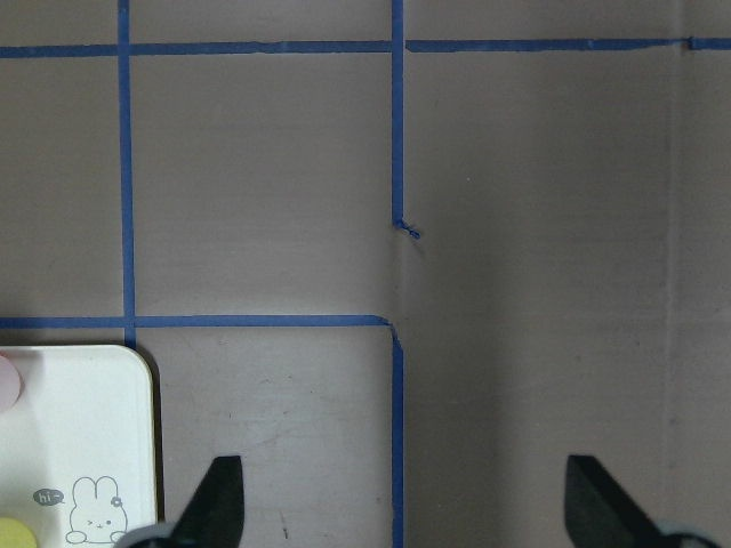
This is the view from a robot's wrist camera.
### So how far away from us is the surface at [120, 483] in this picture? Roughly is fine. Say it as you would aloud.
Four hundred seventy-nine millimetres.

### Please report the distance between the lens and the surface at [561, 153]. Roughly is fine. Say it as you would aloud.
Four hundred sixty-four millimetres.

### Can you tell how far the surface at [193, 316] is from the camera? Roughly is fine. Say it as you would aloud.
Four hundred seventy-four millimetres.

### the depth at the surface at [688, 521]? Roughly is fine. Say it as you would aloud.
Four hundred seventy-seven millimetres.

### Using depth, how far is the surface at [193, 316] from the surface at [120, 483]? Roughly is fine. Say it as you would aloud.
One hundred sixty-six millimetres.

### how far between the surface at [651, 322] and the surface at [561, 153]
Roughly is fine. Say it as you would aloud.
One hundred seventy millimetres.

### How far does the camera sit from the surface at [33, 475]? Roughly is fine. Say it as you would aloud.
Four hundred eighty millimetres.

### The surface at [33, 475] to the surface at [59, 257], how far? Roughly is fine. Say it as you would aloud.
Two hundred millimetres.

